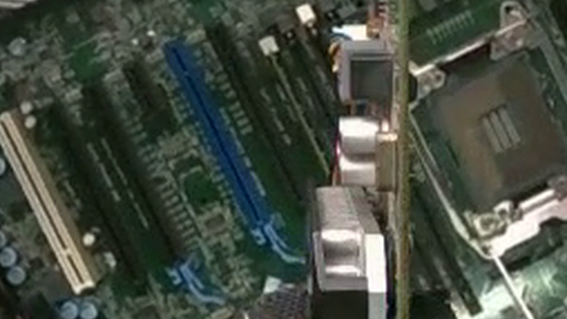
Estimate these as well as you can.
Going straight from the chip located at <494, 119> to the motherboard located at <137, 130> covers 16.1 centimeters.
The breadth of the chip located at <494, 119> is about 4.8 centimeters.
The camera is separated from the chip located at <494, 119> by 39.9 centimeters.
